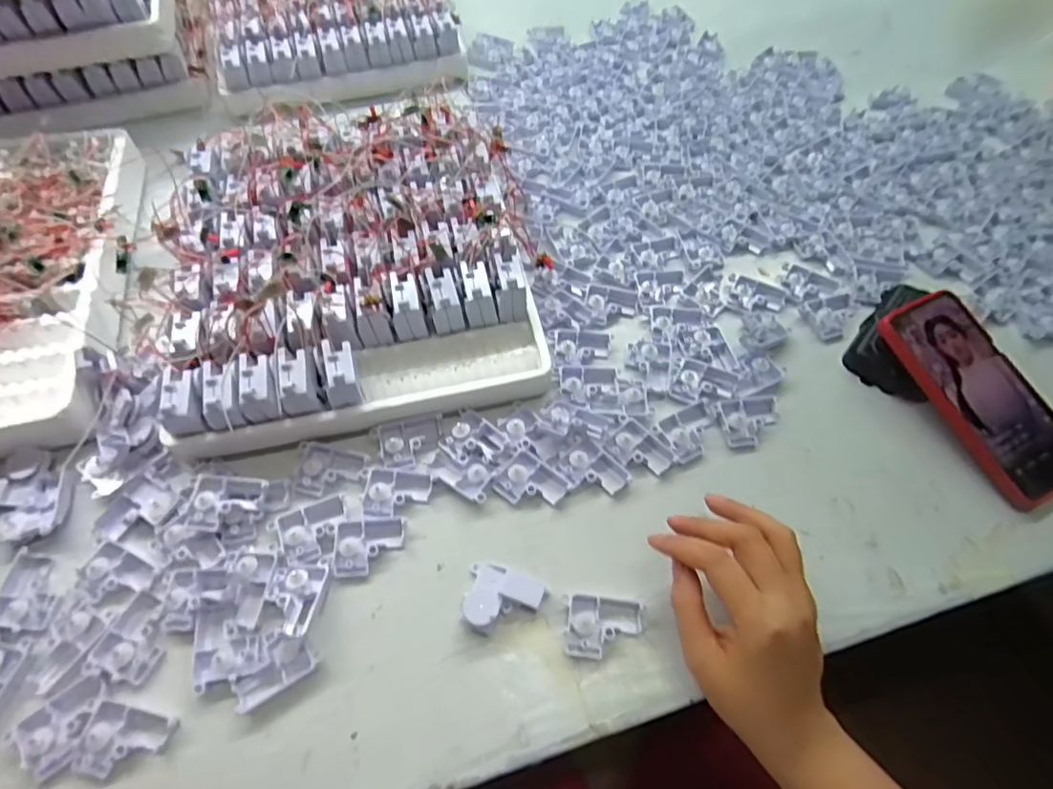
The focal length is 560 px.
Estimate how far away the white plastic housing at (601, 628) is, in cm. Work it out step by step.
Endpoints: (565, 630), (642, 629)
True size ≈ 4.8 cm
Apparent size = sqrt((642 - 565)^2 + (630 - 629)^2) = 77 px
Distance from the camera = focal length * true size / apparent size = 560 * 4.8 / 77 = 34.9 cm
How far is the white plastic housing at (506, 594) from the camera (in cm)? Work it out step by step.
Endpoints: (463, 598), (543, 598)
True size ≈ 5.1 cm
Apparent size = 543 - 463 = 80 px
Distance from the camera = focal length * true size / apparent size = 560 * 5.1 / 80 = 35.7 cm
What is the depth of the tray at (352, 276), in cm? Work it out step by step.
Endpoints: (148, 340), (544, 340)
True size ≈ 33.8 cm
Apparent size = 544 - 148 = 396 px
Distance from the camera = focal length * true size / apparent size = 560 * 33.8 / 396 = 47.8 cm
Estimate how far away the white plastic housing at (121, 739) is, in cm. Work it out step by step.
Endpoints: (87, 722), (163, 748)
True size ≈ 4.5 cm
Apparent size = sqrt((163 - 87)^2 + (748 - 722)^2) = 80 px
Distance from the camera = focal length * true size / apparent size = 560 * 4.5 / 80 = 31.5 cm
